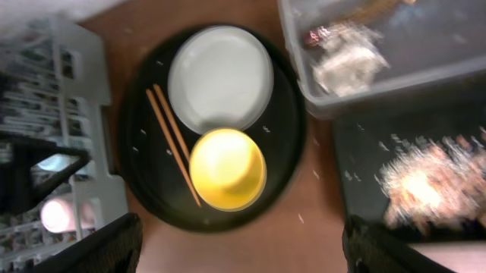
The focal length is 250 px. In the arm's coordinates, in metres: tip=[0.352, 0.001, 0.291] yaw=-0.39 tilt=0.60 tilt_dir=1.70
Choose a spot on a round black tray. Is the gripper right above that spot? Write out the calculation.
Round black tray: at (150, 171)
Where the gripper would land: (304, 175)
Offset right in the image ≈ -0.287 m
Offset up in the image ≈ -0.002 m
Image right, in the arm's axes = (cos(yaw), sin(yaw)) = (cos(-0.39), sin(-0.39)) = (0.925, -0.380)
Image up, in the arm's axes = (-sin(yaw), cos(yaw)) = (0.380, 0.925)
Move = offset right × image right + offset up × image up = -0.287 × (0.925, -0.380) + (-0.002) × (0.380, 0.925) = (-0.266, 0.107) m
Target = tip + move = (0.352, 0.001) + (-0.266, 0.107) = (0.086, 0.108) m
Distance to move = √((-0.266)² + 0.107²) = 0.287 m
Lined up (within 0.02 m)? 0.287 ≥ 0.02, so no
